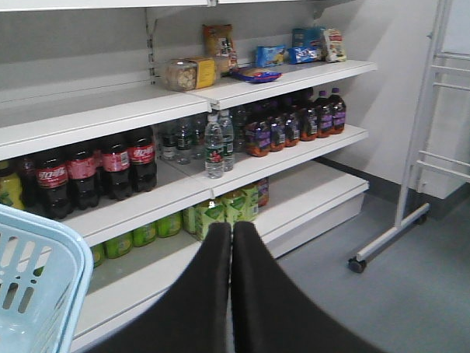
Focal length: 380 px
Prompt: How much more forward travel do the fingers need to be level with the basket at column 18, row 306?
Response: 22.2 cm

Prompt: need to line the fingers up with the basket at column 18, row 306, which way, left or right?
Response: left

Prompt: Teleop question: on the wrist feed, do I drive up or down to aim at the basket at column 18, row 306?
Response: down

